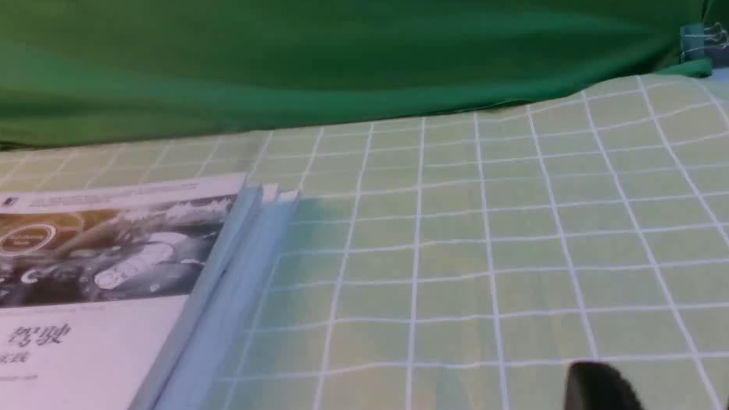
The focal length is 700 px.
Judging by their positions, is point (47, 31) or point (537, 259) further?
point (47, 31)

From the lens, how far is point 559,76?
0.602 meters

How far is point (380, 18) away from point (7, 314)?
1.179ft

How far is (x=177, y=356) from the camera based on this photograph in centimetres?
36.8

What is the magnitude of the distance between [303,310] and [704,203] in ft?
0.836

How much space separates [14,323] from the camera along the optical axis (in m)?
0.396

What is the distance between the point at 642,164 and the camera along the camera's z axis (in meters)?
0.483

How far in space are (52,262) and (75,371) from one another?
0.114 metres

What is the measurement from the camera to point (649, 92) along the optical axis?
1.829 ft

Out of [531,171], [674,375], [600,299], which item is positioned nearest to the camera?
[674,375]

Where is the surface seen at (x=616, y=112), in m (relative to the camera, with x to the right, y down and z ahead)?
(0.199, -0.073, 0.549)

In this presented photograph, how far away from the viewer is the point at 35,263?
0.447 metres

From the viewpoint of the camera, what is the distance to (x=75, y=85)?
657mm

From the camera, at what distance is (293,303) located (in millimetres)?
418

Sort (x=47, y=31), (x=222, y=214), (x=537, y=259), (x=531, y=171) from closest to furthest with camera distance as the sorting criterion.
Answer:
(x=537, y=259) → (x=222, y=214) → (x=531, y=171) → (x=47, y=31)

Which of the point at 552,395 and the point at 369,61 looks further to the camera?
the point at 369,61

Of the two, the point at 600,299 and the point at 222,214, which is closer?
the point at 600,299

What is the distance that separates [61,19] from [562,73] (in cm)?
43.6

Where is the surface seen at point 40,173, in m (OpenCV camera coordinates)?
(-0.279, -0.026, 0.635)

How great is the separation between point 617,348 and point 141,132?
1.587 ft

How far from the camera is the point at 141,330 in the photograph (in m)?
0.371

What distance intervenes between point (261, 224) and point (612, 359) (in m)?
0.252

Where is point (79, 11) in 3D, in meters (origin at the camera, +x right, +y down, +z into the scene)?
(-0.244, -0.166, 0.635)
